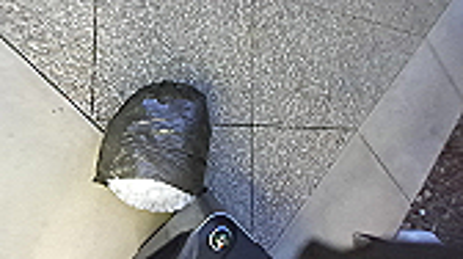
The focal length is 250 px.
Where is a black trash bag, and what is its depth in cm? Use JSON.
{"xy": [155, 144], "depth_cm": 64.7}
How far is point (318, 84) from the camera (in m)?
1.19
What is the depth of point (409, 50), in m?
1.50
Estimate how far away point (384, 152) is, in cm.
142.0
